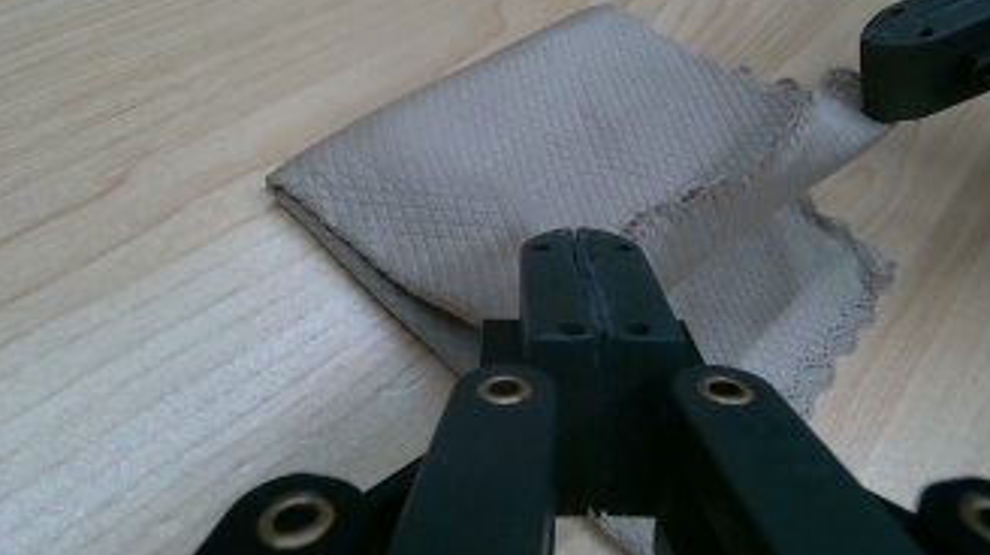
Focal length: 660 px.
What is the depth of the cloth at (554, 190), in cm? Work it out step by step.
True size ≈ 16.1 cm
Edge pixels: (293, 159), (844, 226)
Size in pixels = √((844 − 293)² + (226 − 159)²) = 555 px
Distance from the camera = focal length × true size ÷ size in pixels = 660 × 16.1 ÷ 555 = 19.1 cm
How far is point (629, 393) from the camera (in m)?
0.080
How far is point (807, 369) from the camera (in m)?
0.171
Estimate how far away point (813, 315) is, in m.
0.182
